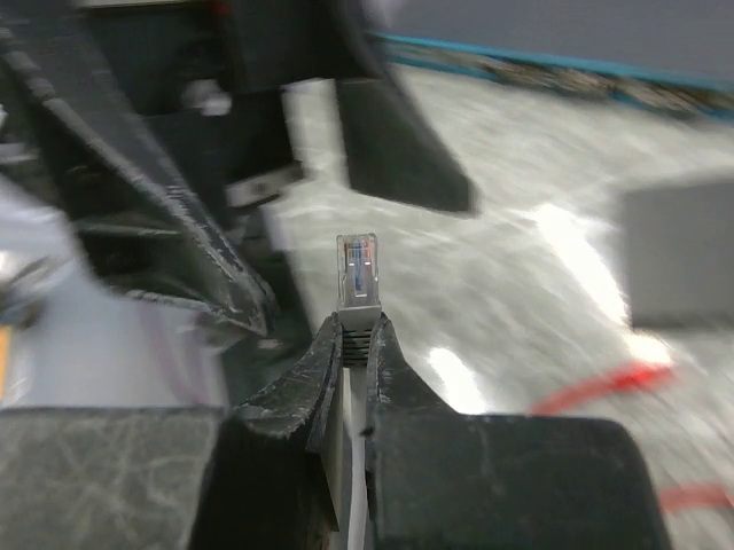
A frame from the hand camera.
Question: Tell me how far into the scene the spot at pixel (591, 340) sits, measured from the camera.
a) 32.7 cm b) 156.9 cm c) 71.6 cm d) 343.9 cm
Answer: a)

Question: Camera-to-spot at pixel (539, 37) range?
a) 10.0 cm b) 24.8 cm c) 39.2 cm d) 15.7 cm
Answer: c)

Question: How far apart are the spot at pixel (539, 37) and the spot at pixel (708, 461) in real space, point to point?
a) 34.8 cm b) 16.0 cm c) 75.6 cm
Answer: a)

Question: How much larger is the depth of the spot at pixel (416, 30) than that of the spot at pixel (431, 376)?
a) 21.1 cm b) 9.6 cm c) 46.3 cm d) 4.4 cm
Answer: b)

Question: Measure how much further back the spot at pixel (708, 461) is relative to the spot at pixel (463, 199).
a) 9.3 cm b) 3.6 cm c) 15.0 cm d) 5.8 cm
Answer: a)

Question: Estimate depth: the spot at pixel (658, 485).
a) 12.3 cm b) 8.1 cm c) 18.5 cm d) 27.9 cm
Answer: d)

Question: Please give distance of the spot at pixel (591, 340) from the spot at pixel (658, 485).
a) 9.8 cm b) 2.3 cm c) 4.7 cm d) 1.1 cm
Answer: a)

